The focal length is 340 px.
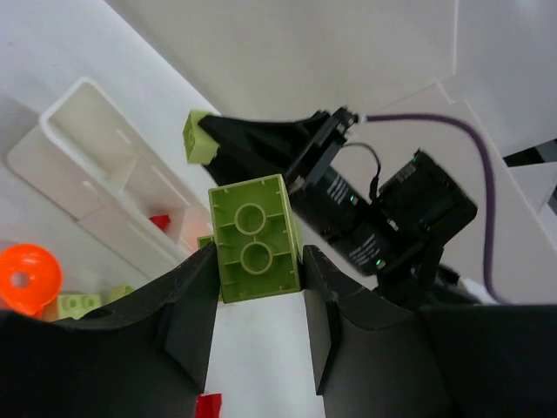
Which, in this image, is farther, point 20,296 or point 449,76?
point 449,76

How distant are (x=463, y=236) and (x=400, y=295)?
0.568 metres

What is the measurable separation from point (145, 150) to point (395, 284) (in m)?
0.284

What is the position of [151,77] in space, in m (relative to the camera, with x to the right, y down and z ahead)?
(-0.208, -0.222, 0.548)

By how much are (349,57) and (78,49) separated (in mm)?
530

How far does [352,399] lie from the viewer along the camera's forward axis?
0.073 m

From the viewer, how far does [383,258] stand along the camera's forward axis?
31.2 cm

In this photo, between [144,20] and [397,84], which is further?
[397,84]

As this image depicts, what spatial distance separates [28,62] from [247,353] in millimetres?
439

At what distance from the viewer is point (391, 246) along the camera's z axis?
1.027 feet

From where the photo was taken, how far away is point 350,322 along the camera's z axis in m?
0.068

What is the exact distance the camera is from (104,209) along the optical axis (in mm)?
298

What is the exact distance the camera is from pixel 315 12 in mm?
617

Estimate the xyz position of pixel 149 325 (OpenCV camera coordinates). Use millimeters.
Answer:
(-27, 23, 71)

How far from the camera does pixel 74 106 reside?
0.319m

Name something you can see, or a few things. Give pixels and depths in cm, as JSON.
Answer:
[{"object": "yellow-green two-stud plastic brick", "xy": [254, 235], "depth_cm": 14.0}]

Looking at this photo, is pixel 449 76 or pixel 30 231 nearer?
pixel 30 231

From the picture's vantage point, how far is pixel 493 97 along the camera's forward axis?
954 millimetres
